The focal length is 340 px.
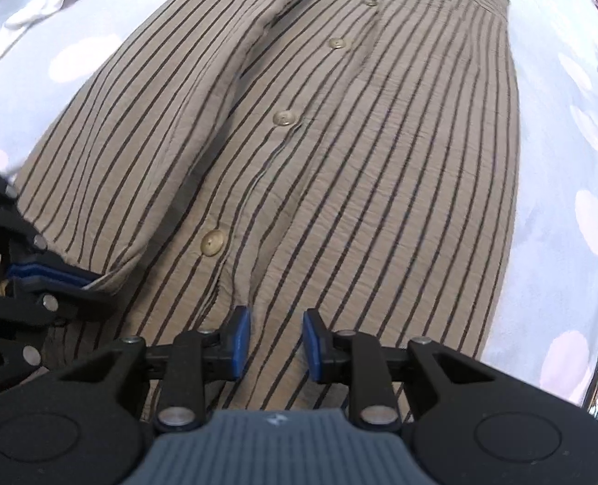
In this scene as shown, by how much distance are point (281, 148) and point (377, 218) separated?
0.223 ft

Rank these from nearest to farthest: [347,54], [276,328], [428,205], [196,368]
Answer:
1. [196,368]
2. [276,328]
3. [428,205]
4. [347,54]

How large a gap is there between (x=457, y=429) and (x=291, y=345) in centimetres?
10.2

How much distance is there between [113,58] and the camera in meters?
0.198

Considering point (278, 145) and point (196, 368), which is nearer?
point (196, 368)

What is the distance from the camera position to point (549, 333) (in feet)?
0.643

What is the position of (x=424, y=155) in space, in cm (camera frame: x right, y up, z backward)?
(8.2, 5.6, -20.7)

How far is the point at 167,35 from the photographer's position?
21.1 centimetres

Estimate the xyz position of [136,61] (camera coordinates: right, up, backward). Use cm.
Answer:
(-11.4, 12.8, -19.8)

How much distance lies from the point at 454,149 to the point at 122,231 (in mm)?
214

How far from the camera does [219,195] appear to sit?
18.0cm

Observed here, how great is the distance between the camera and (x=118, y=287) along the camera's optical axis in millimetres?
152

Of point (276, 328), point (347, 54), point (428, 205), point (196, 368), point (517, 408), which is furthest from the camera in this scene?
point (347, 54)

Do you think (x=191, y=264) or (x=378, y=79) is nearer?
(x=191, y=264)

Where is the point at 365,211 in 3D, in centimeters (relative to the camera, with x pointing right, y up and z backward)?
(3.6, 1.7, -18.4)

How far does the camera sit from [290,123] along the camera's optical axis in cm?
20.2

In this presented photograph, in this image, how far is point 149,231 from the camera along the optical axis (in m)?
0.161

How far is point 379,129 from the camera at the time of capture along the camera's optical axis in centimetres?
20.9

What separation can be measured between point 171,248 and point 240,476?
14.3cm

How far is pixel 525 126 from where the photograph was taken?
27.9 centimetres

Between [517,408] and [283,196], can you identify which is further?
[283,196]

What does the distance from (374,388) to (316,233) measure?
0.112 metres

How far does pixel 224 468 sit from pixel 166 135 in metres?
0.177
